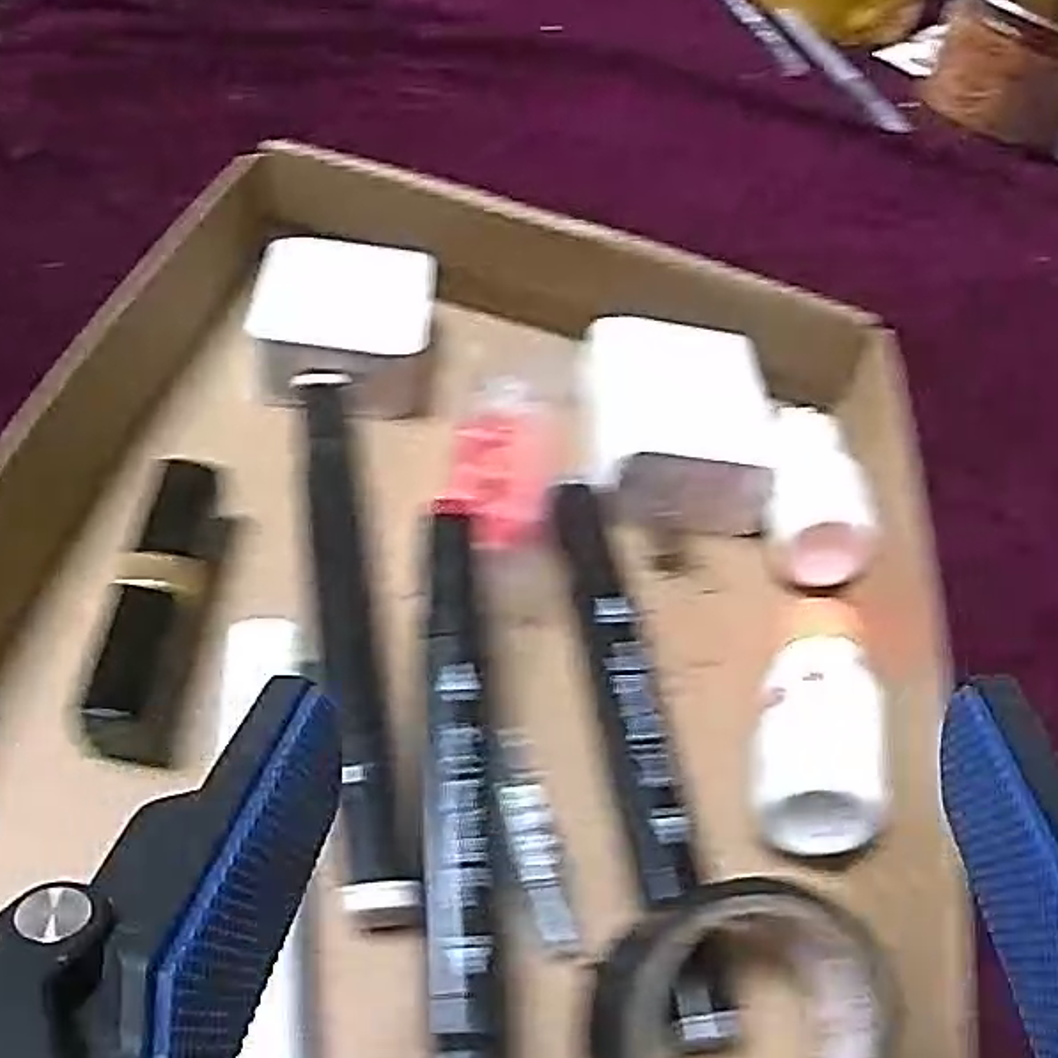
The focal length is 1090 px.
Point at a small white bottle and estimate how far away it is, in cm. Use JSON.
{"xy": [817, 736], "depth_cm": 21.9}
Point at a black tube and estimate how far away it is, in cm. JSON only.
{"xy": [383, 856], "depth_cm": 18.5}
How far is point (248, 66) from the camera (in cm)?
41.2
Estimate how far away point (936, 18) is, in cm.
67.7
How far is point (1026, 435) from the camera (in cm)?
37.3
